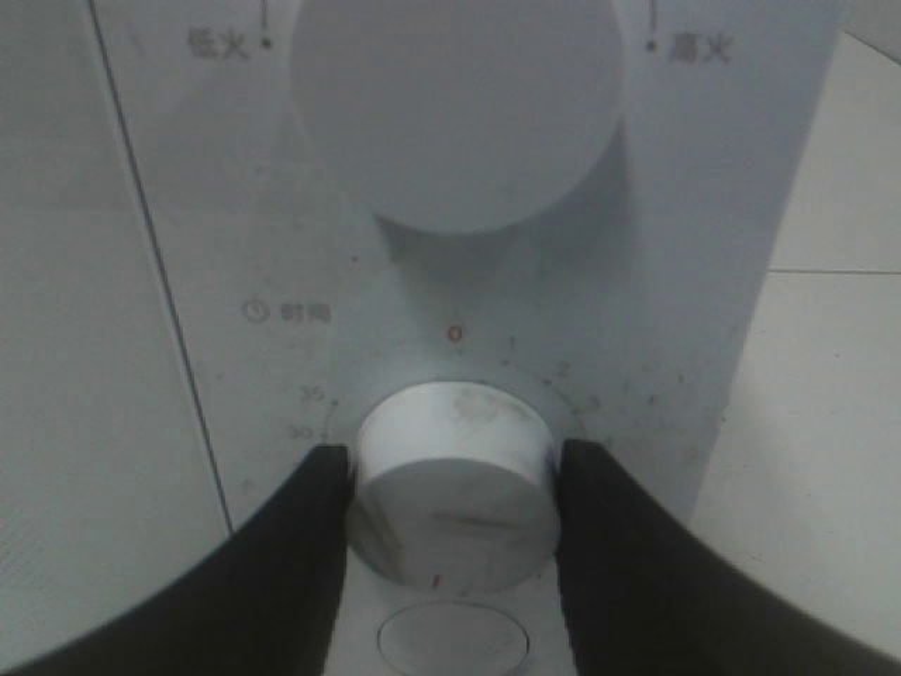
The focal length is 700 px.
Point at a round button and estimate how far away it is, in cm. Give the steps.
Location: (454, 647)
Opposite edges: (377, 637), (527, 637)
Apparent size = 527 - 377 = 150 px
Actual size: about 3.5 cm
Depth = focal length * actual size / apparent size = 700 * 3.5 / 150 = 16.3 cm
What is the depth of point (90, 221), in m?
0.107
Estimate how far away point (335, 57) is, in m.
0.078
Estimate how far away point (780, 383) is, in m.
0.321
